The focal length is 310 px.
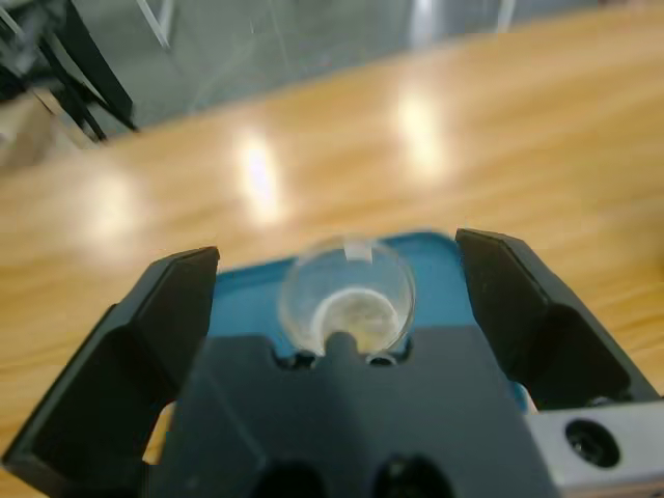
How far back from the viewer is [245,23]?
208.8 centimetres

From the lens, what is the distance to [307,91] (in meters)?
0.382

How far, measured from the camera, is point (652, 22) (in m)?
0.349

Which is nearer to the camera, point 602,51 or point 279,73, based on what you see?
point 602,51

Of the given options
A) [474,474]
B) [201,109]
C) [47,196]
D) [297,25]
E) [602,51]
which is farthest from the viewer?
[297,25]

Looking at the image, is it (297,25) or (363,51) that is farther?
(297,25)

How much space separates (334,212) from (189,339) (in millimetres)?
219

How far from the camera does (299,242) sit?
285mm

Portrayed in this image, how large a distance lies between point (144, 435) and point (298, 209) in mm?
247

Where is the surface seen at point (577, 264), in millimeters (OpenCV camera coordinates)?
(184, -4, 236)

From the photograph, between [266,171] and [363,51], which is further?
[363,51]

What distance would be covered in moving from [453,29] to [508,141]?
6.236 feet

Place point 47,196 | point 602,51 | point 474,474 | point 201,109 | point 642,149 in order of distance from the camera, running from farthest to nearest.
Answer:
point 201,109
point 47,196
point 602,51
point 642,149
point 474,474

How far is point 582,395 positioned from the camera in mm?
68

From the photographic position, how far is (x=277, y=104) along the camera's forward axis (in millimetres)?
380

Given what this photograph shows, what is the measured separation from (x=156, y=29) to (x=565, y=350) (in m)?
2.889

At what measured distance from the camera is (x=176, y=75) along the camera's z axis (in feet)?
6.313

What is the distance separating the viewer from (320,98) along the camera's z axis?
37.3 centimetres

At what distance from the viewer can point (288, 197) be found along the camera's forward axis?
311 millimetres

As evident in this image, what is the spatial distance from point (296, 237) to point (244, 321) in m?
0.089

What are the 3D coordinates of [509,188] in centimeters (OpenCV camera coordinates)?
(15.3, -7.2, 27.6)

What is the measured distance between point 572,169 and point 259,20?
2.528 metres

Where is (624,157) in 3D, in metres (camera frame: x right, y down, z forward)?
(0.257, -0.101, 0.271)
